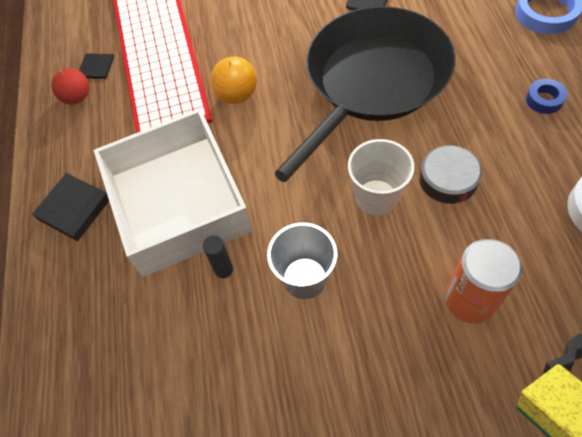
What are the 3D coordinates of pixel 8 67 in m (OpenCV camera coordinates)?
(-1.107, -0.592, 2.099)

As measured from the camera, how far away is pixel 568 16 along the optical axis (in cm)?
95.7

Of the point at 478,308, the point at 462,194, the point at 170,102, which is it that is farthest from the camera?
the point at 170,102

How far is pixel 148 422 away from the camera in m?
0.70

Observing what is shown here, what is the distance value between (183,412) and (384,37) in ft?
2.32

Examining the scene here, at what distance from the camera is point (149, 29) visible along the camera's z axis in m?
1.03

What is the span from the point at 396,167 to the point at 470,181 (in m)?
0.11

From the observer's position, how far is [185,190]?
0.87 metres

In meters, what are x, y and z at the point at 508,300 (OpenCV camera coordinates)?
(0.288, 0.109, 0.753)

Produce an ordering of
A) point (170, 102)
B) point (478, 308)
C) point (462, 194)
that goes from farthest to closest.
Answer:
point (170, 102)
point (462, 194)
point (478, 308)

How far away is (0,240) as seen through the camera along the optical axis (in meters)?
1.72

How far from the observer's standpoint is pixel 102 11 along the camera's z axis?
1.09m

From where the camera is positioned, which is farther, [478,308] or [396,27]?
[396,27]

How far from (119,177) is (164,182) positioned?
0.08 meters

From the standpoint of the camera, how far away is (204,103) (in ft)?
3.08

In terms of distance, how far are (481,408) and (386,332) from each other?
14.3 centimetres

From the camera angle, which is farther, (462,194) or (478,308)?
(462,194)

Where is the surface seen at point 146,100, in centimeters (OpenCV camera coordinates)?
(-25.1, -20.6, 94.7)

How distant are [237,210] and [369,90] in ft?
1.10

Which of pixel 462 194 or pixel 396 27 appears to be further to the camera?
pixel 396 27

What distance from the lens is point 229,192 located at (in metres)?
0.86

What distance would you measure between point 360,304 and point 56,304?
1.441 ft

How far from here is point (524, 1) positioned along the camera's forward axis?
0.98 m
